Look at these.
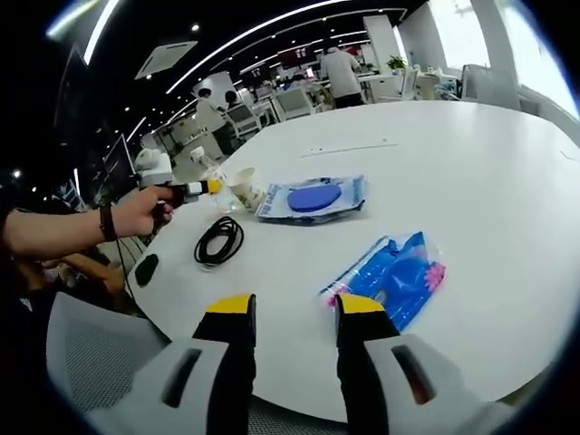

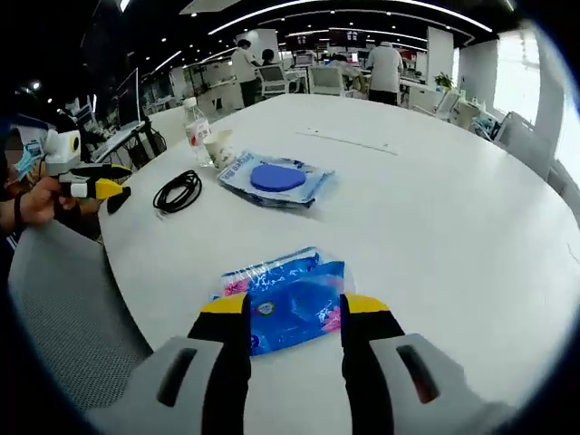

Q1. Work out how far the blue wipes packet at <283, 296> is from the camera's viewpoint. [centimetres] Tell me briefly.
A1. 17.5 cm, roughly.

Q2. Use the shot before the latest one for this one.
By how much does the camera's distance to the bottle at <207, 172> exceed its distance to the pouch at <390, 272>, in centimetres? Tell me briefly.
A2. 20.8 cm farther.

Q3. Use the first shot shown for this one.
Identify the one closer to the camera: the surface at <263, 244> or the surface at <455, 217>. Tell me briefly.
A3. the surface at <455, 217>

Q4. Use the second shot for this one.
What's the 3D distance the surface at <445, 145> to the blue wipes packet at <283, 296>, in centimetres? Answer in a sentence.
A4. They're about 64.0 cm apart.

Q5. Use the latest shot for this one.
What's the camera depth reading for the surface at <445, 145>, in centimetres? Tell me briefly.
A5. Depth: 44.1 cm.

